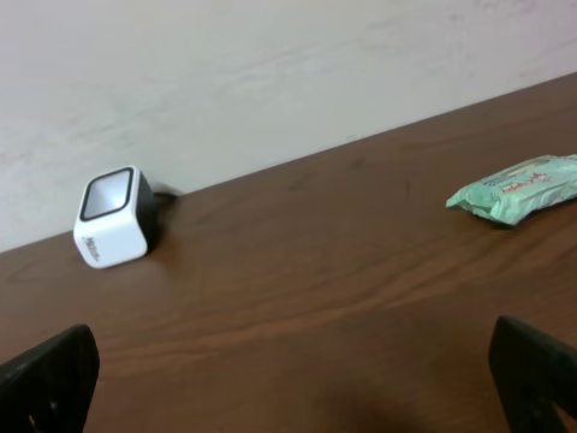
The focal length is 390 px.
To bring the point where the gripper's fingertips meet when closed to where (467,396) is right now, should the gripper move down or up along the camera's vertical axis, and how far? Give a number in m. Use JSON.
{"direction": "down", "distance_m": 0.073}

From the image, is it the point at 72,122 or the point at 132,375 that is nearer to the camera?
the point at 132,375

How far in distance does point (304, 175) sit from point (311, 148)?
0.193 ft

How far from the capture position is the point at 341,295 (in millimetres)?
334

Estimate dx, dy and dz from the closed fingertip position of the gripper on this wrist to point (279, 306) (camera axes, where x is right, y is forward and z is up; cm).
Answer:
(-0.7, 25.0, -4.5)

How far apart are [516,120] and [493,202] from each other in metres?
0.205

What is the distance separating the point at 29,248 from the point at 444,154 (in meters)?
0.646

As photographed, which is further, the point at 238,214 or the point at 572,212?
the point at 238,214

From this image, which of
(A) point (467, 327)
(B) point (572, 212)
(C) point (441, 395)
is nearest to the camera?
(C) point (441, 395)

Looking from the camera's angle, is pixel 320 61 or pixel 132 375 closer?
pixel 132 375

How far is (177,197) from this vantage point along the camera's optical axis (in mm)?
613

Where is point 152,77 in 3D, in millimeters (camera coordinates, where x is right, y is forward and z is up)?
(-184, 521, 187)

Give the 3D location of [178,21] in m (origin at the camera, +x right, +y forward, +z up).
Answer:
(-0.139, 0.488, 0.247)

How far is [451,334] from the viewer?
271 millimetres

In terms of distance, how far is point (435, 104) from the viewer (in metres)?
0.547

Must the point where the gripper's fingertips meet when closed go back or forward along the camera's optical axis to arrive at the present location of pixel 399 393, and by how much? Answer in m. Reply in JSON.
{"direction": "forward", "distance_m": 0.153}

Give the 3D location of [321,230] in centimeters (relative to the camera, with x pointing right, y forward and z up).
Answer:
(3.5, 41.9, -1.5)

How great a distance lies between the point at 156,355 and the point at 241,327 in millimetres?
79

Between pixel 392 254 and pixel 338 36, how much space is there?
0.996 ft

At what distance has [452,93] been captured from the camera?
1.771 ft

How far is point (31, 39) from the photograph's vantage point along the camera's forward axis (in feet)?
1.625

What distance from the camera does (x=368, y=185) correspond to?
0.465 meters

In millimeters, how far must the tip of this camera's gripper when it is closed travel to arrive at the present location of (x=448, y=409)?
185

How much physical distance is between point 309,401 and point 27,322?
1.215 feet

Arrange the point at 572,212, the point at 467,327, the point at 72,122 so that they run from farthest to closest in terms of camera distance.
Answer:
the point at 72,122 → the point at 572,212 → the point at 467,327

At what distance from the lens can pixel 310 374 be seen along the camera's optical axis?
279 mm

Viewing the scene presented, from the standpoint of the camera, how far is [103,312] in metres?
0.420
